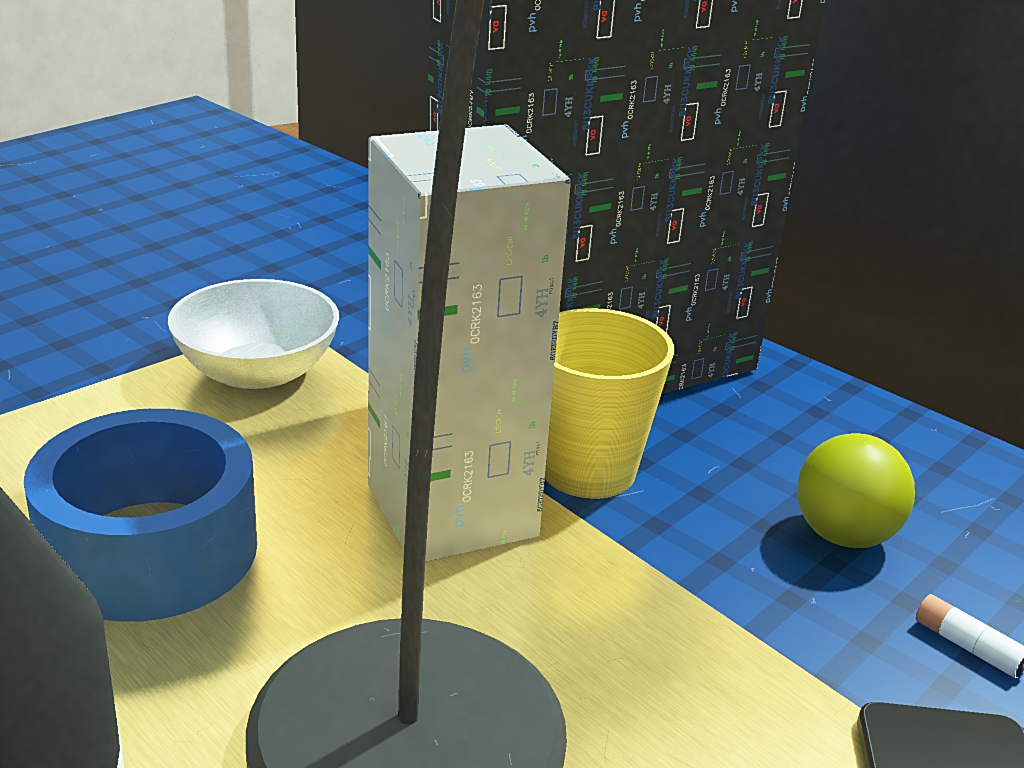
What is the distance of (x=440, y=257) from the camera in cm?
39.6

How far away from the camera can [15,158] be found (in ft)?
3.317

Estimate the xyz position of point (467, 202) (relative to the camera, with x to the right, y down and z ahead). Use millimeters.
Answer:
(-18, -74, 518)

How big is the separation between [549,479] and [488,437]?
9.6cm

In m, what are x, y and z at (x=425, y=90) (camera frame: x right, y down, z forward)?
(-0.078, -0.263, 1.142)

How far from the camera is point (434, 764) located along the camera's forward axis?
0.478 meters

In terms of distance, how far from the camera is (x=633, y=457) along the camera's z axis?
0.657 meters

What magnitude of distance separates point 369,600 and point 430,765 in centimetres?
11.8

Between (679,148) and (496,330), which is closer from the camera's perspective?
(496,330)

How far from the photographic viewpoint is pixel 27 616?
0.859 feet

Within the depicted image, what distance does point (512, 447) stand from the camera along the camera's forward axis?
1.946 feet

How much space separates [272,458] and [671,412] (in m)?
0.231

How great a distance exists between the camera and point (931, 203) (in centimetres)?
85.2

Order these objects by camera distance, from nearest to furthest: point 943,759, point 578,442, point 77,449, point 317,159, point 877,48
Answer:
point 943,759
point 77,449
point 578,442
point 877,48
point 317,159

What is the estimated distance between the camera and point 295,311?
771mm

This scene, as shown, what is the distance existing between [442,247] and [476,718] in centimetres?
20.3

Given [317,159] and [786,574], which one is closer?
[786,574]
